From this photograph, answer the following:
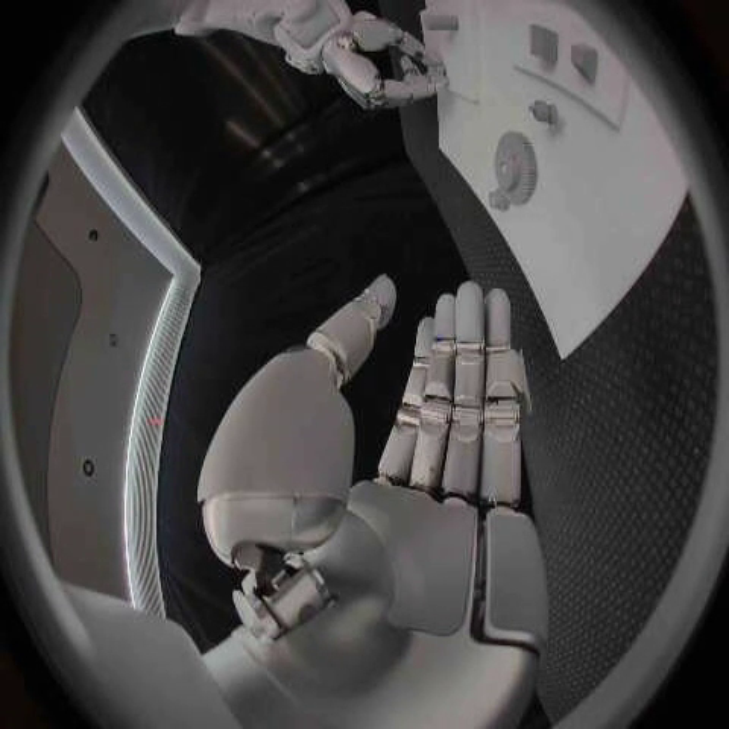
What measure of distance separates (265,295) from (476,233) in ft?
4.236

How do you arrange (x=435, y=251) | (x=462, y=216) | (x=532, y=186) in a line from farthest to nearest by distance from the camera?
(x=435, y=251)
(x=462, y=216)
(x=532, y=186)

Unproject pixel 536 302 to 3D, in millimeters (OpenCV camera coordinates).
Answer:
(182, -53, 176)

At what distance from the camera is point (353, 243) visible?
119.3 cm

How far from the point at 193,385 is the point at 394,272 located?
1453 millimetres

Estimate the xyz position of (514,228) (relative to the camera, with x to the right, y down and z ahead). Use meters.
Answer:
(0.159, -0.118, 0.175)

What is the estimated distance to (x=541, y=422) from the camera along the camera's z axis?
20.7 cm

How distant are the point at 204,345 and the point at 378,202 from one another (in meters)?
1.489

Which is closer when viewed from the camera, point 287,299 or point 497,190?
point 497,190

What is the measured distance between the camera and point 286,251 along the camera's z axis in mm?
1303

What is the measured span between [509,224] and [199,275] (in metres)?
2.258

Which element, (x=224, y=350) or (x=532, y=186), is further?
(x=224, y=350)

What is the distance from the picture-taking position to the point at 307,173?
1238mm

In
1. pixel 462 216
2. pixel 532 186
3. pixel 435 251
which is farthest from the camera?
pixel 435 251

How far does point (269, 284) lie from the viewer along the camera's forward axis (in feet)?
4.099

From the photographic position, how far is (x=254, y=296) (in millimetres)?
1252

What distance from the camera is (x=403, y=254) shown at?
3.598 feet

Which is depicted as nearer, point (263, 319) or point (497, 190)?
point (497, 190)

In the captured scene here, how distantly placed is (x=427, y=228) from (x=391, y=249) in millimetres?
256

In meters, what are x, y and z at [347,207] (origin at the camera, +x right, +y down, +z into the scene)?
(-0.145, -0.885, 1.304)

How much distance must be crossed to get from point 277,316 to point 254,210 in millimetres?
835

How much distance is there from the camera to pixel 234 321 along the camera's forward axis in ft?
4.043

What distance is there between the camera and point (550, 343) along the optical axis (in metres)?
0.169
